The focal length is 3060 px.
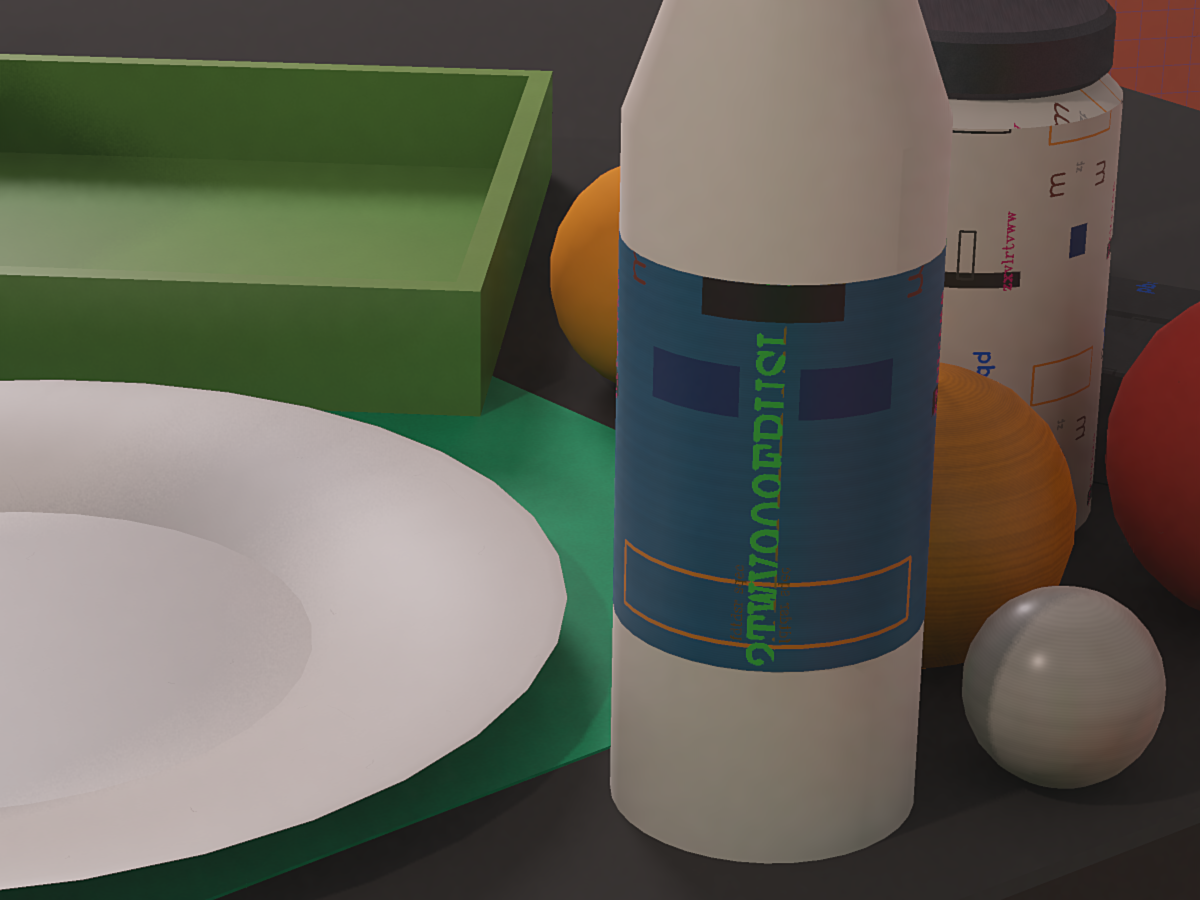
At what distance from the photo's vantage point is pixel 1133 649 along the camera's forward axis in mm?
590

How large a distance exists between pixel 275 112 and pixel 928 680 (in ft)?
1.344

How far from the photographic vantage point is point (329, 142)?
98.9 cm

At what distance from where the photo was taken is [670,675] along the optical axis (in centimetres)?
57.0

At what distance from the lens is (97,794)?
0.587 metres

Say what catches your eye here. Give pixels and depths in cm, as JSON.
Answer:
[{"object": "ball", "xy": [1063, 687], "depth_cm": 58.4}]

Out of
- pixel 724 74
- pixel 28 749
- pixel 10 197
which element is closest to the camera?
pixel 724 74

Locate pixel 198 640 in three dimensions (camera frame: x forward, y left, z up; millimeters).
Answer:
(654, 86, -41)

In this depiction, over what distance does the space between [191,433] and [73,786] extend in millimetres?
164

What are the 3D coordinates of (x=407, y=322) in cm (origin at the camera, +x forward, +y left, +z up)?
(78.2, 4.9, 3.3)

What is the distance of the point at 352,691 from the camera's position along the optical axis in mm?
621

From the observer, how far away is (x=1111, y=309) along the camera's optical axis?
2.580ft

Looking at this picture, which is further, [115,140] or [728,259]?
[115,140]

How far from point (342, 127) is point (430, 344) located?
0.724ft

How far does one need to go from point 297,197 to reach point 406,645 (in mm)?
344

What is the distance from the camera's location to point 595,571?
70.0 cm

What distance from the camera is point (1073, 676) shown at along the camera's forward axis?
1.917 ft

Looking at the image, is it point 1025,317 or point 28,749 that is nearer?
point 28,749
